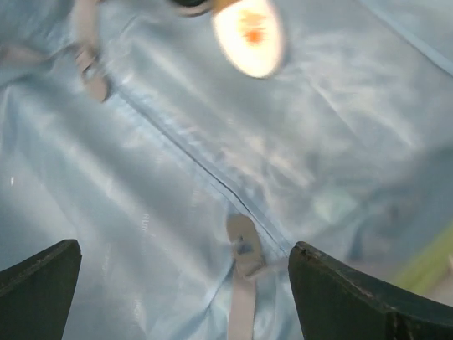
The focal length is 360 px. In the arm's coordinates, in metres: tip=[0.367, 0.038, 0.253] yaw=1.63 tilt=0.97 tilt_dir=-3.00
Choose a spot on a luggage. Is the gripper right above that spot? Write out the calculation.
Luggage: pixel (53, 127)
Where the gripper would land: (211, 242)
Error right in the picture ≈ -0.171 m
Error up in the picture ≈ 0.123 m
Picture right, in the arm's axes = (cos(yaw), sin(yaw)) = (cos(1.63), sin(1.63)) = (-0.059, 0.998)
Picture up, in the arm's axes = (-sin(yaw), cos(yaw)) = (-0.998, -0.059)
Move = error right × picture right + error up × picture up = -0.171 × (-0.059, 0.998) + 0.123 × (-0.998, -0.059) = (-0.113, -0.178) m
Goal = tip + move = (0.367, 0.038) + (-0.113, -0.178) = (0.254, -0.140) m
Distance to move = √((-0.113)² + (-0.178)²) = 0.211 m
Lined up (within 0.02 m)? 0.211 ≥ 0.02, so no
